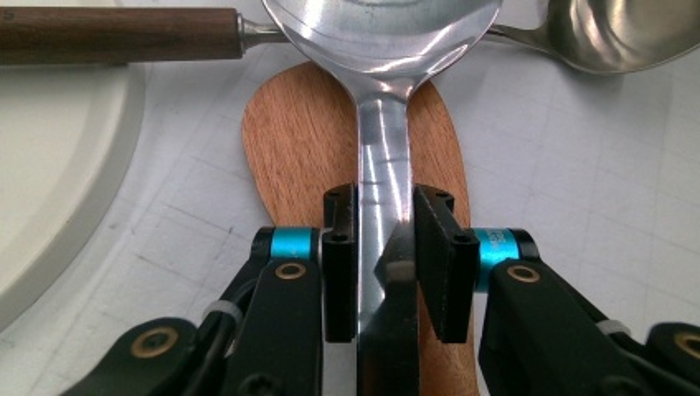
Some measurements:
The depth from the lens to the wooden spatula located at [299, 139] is 129mm.
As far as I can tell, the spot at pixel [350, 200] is 90mm from the camera.
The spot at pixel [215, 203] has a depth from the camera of 127mm.
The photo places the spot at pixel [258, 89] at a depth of 133mm.
